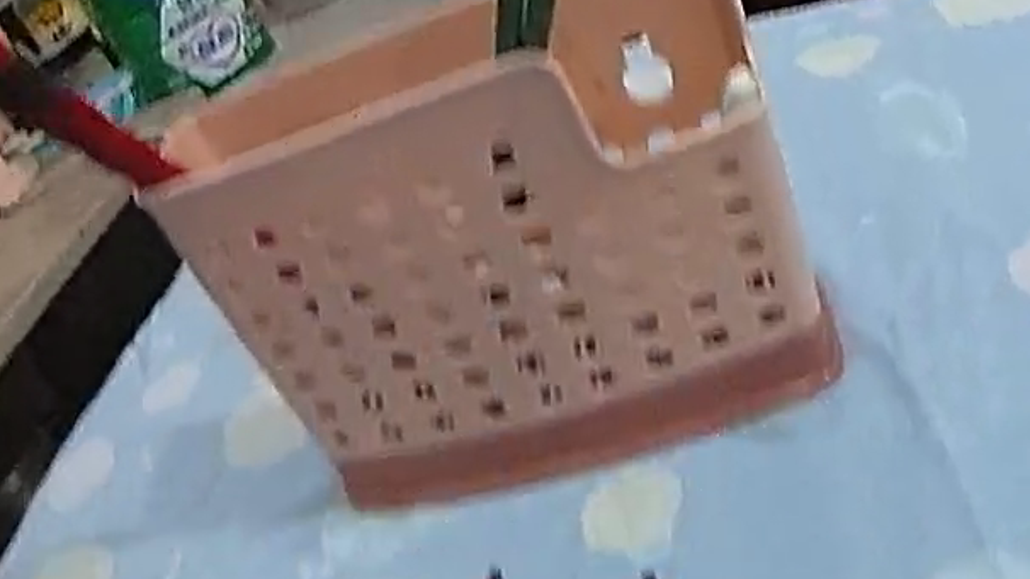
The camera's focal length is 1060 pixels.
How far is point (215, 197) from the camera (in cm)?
28.7
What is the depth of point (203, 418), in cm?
45.9
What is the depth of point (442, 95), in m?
0.265
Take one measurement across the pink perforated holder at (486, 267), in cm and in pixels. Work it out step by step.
True size ≈ 15.8 cm
Opposite edges: (417, 19), (557, 475)
Apparent size = √((557 - 417)² + (475 - 19)²) = 477 px
